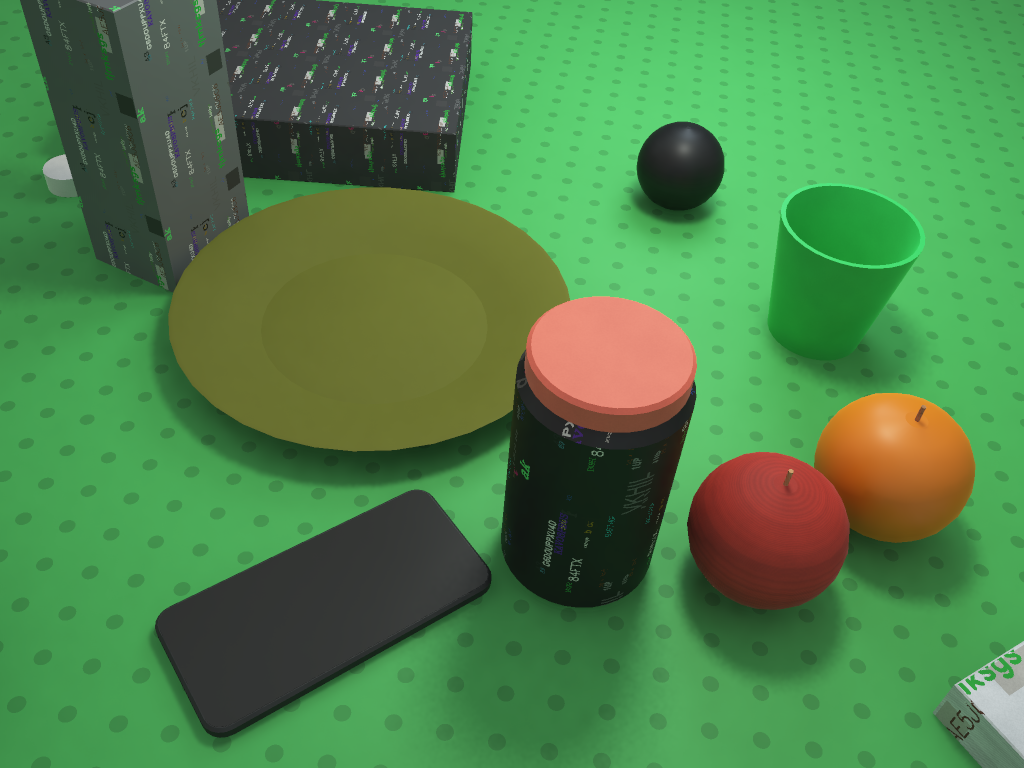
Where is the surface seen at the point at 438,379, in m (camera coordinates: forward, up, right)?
(0.622, 0.003, -0.046)

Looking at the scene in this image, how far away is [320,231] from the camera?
70.8 cm

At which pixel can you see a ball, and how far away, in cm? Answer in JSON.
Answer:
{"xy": [680, 166], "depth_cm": 72.7}

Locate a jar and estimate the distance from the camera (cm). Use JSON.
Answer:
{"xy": [594, 447], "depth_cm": 42.2}

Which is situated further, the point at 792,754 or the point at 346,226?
the point at 346,226

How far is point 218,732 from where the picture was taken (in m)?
0.450

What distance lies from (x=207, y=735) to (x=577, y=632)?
0.605 ft

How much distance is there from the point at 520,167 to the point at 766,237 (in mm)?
204

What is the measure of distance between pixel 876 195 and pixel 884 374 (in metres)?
0.118

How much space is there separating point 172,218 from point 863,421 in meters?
0.437

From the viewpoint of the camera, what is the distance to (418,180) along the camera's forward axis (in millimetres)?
766

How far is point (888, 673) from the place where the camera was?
50.1cm

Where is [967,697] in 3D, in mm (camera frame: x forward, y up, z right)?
(462, -146, 213)

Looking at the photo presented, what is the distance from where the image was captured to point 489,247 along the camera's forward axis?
27.69 inches

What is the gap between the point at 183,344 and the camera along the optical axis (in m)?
0.605

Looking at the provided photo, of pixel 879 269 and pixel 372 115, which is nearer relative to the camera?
pixel 879 269

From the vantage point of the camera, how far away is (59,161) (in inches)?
29.22

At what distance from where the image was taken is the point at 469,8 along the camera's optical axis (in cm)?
100.3

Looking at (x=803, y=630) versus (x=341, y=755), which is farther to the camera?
(x=803, y=630)
